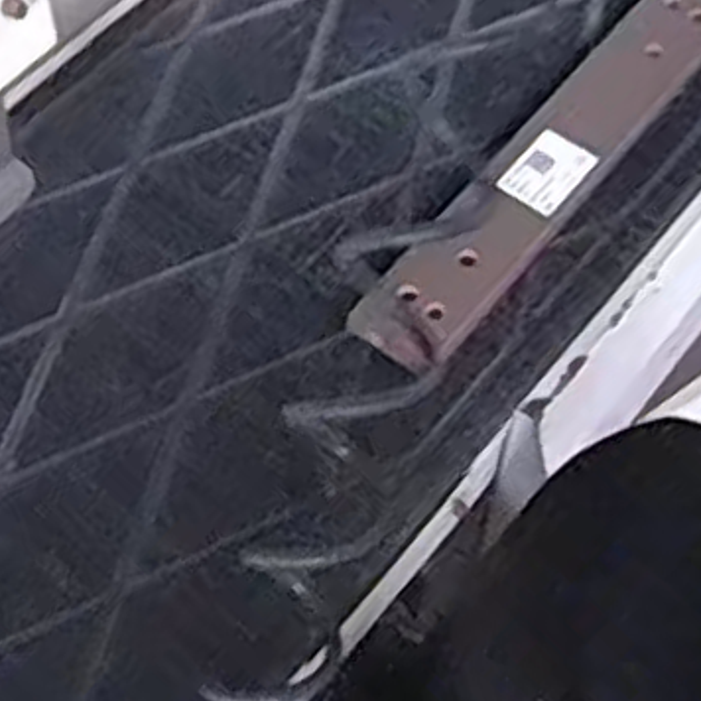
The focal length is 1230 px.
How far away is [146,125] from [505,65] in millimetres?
244

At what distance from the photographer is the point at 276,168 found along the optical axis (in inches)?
31.80

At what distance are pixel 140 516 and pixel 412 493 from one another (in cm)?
15.1

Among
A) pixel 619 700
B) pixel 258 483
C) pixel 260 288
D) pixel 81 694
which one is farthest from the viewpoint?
pixel 260 288

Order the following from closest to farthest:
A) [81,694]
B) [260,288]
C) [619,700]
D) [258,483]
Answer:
[619,700] → [81,694] → [258,483] → [260,288]

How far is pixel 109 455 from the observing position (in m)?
0.690

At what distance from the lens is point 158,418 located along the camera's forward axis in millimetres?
703

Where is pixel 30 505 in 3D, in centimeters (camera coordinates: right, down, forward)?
(-17.7, 8.5, 67.2)

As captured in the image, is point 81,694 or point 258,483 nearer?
point 81,694

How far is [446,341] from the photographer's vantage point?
0.719 m

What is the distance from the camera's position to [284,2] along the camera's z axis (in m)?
0.879

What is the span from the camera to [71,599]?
646mm

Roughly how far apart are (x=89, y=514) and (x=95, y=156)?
241 millimetres

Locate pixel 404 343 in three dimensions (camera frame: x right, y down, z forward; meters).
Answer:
(0.031, -0.004, 0.719)

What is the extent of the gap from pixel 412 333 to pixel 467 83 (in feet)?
0.693

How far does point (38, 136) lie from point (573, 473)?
43.4 cm

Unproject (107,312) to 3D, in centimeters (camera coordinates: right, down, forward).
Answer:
(-14.5, -2.3, 73.1)

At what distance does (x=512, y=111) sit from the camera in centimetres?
83.4

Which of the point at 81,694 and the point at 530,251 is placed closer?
the point at 81,694

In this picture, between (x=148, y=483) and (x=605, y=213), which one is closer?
(x=148, y=483)

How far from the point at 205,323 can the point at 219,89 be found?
18.5 cm

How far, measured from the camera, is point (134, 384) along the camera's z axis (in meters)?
0.713

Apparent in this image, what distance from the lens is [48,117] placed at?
79.8cm
